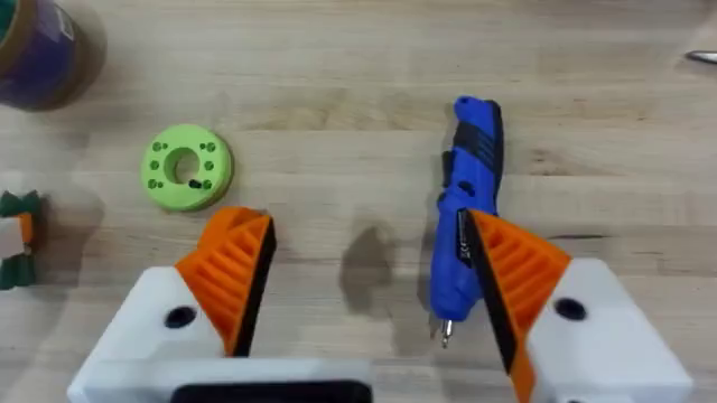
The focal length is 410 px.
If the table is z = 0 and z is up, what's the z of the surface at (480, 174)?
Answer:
Its height is 3.9 cm.
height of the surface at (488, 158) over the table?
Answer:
It's 3.7 cm up.
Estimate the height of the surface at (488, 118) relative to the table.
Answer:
Its height is 3.5 cm.
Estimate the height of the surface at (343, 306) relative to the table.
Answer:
Its height is 0.0 cm.
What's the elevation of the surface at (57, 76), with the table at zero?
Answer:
It's 3.4 cm up.
